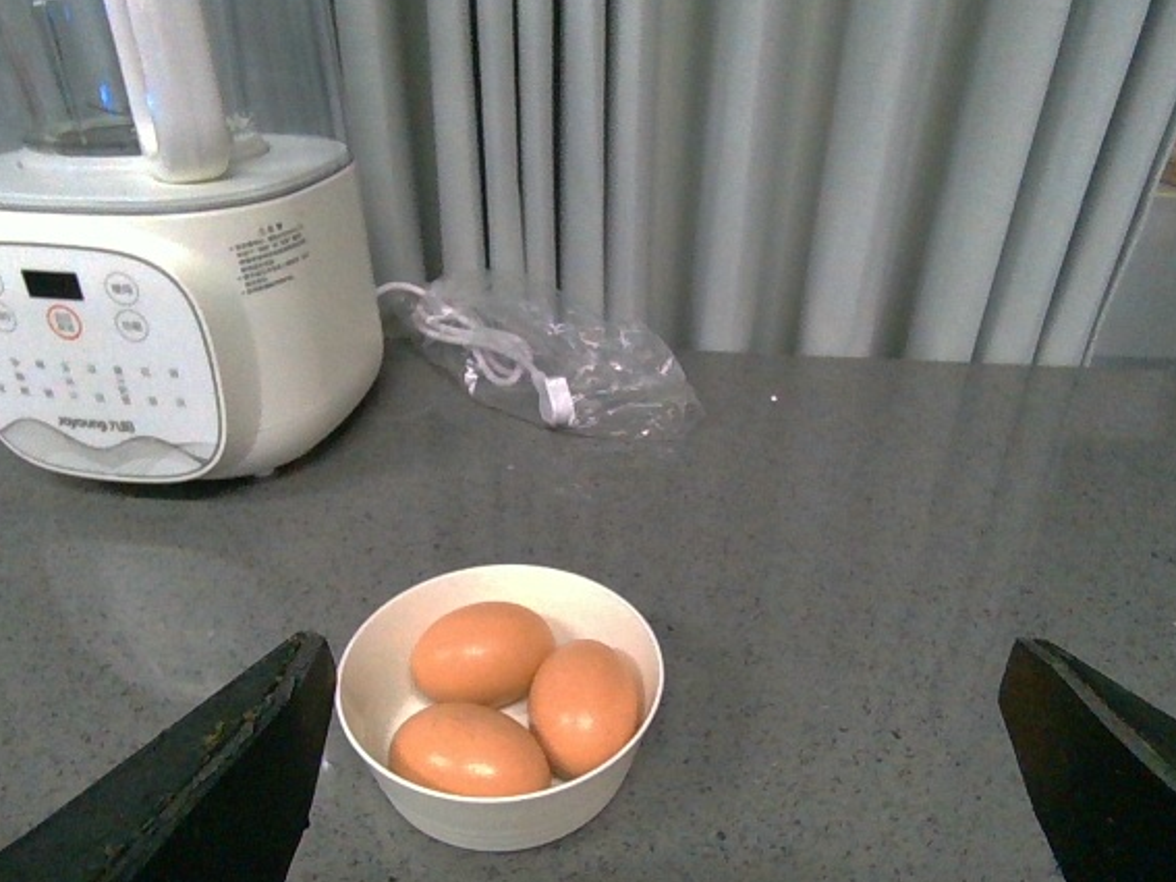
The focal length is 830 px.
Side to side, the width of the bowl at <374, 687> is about 0.116 m.
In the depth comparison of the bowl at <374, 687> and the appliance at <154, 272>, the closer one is the bowl.
